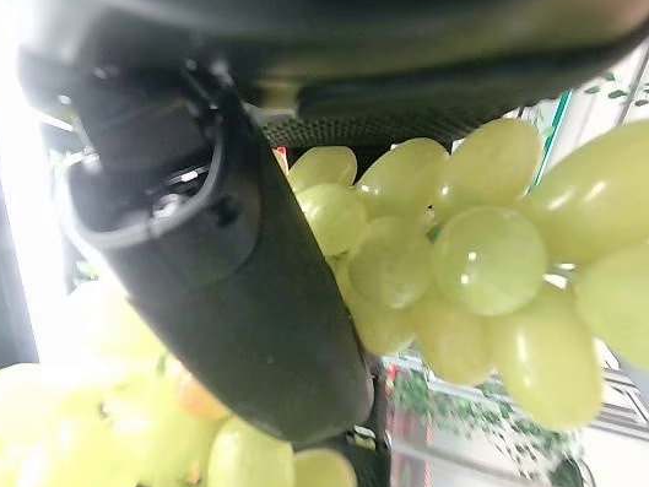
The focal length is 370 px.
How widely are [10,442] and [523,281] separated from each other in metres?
0.139

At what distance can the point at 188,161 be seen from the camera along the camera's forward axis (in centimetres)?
5.5

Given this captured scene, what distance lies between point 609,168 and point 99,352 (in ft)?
0.404

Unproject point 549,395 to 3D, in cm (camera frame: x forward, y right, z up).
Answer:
(9.0, 5.4, -3.7)

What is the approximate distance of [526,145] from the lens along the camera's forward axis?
99mm

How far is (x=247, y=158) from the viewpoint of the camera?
0.185ft

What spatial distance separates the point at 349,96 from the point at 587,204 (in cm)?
5.8

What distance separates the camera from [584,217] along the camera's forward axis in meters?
0.080

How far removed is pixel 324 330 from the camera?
7.6 centimetres

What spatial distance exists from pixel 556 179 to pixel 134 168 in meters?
0.088

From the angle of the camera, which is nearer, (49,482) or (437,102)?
(437,102)

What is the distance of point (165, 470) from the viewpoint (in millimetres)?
92

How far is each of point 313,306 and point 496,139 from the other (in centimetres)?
6.6

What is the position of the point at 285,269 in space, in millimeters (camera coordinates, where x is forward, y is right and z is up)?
(64, -7, -4)

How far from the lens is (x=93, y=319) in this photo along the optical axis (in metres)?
0.086

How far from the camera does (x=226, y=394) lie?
0.076m

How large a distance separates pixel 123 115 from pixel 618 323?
99 mm

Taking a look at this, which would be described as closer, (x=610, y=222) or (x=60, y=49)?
(x=60, y=49)

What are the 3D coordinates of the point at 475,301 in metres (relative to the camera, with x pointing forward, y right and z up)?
(0.084, 0.034, -0.013)

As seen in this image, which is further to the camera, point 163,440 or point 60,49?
point 163,440

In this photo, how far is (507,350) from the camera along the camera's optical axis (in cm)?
9.0
